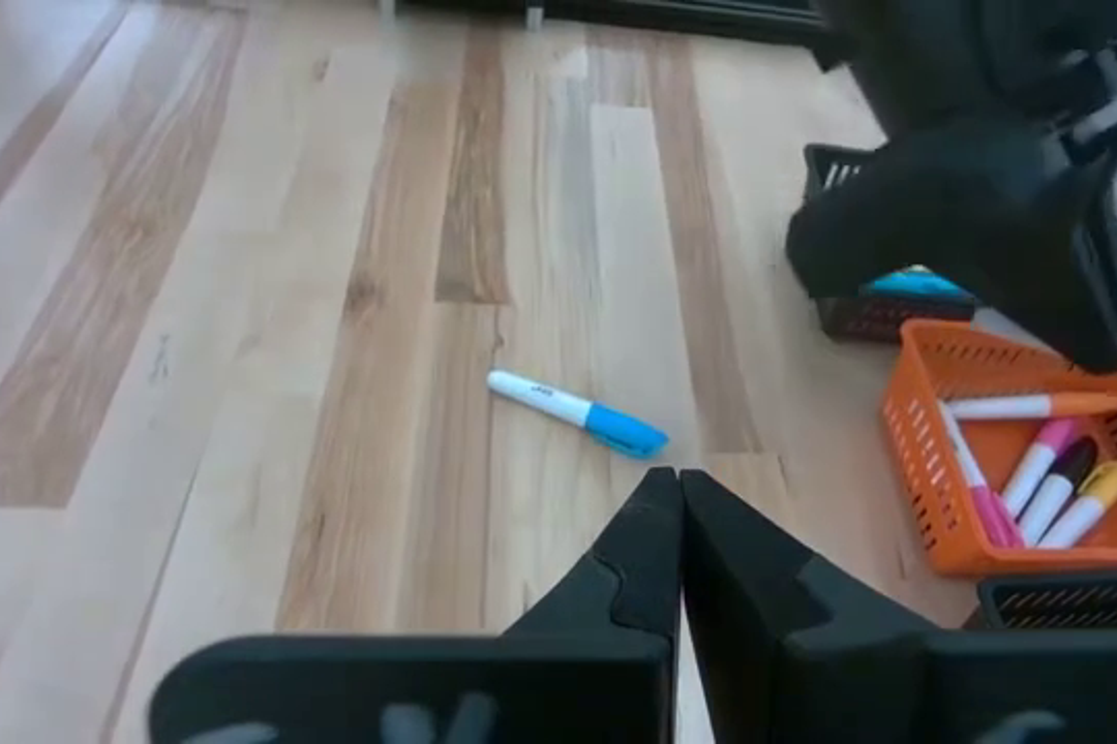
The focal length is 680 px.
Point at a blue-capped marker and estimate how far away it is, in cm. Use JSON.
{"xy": [617, 430], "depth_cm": 30.6}
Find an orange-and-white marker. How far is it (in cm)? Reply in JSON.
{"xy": [1058, 404], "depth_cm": 34.1}
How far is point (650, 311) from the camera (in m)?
0.360
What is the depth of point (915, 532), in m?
0.308
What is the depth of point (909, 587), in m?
0.293
